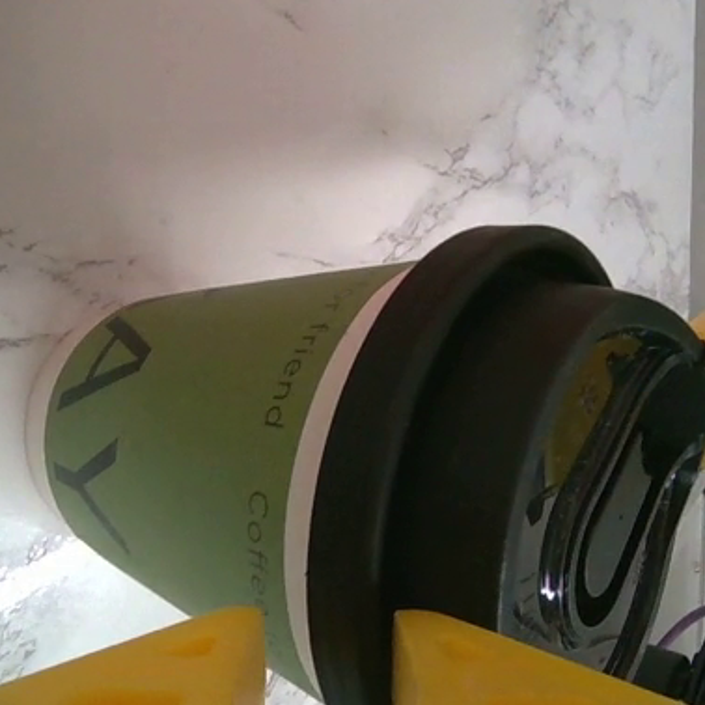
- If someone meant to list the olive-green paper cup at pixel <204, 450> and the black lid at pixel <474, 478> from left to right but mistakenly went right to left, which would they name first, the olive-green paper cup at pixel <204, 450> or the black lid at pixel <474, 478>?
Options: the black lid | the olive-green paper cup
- the black lid
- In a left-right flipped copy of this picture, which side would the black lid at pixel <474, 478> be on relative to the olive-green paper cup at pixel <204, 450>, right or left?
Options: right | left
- left
